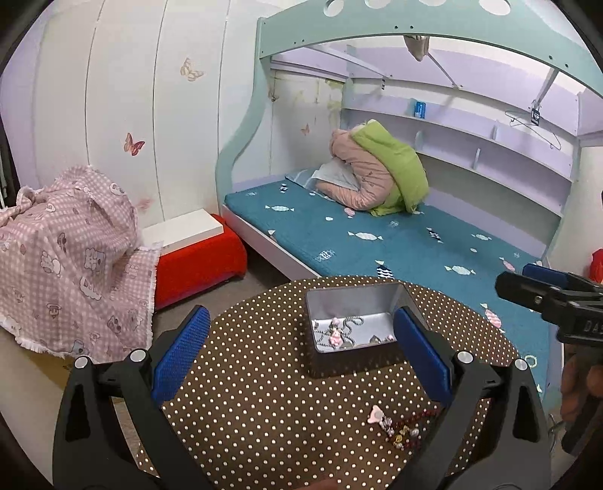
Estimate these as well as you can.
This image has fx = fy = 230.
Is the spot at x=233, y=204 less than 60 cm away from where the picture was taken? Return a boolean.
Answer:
false
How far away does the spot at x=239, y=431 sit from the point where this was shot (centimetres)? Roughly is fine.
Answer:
roughly 18 cm
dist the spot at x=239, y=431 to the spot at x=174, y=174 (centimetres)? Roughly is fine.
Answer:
roughly 134 cm
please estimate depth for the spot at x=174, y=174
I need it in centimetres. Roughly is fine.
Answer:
roughly 116 cm
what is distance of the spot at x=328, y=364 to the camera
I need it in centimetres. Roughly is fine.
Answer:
roughly 23 cm
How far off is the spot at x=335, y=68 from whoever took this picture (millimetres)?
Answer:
roughly 1475 mm
